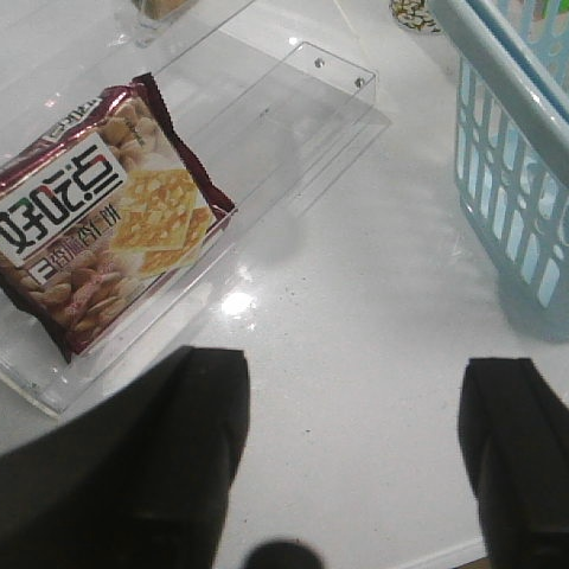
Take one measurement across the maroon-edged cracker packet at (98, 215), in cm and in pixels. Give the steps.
Real size ≈ 13.8 cm
Opposite edges: (2, 287), (189, 148)
Size in pixels = √((189 - 2)² + (287 - 148)²) = 233 px
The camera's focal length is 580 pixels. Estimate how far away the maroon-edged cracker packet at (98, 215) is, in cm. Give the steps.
Distance from the camera = focal length × real size / size in pixels = 580 × 13.8 / 233 = 34.4 cm
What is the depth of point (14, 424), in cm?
36.8
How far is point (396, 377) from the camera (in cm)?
38.0
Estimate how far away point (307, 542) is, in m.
0.33
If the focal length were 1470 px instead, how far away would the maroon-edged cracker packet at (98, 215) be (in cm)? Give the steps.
Distance from the camera = focal length × real size / size in pixels = 1470 × 13.8 / 233 = 87.1 cm
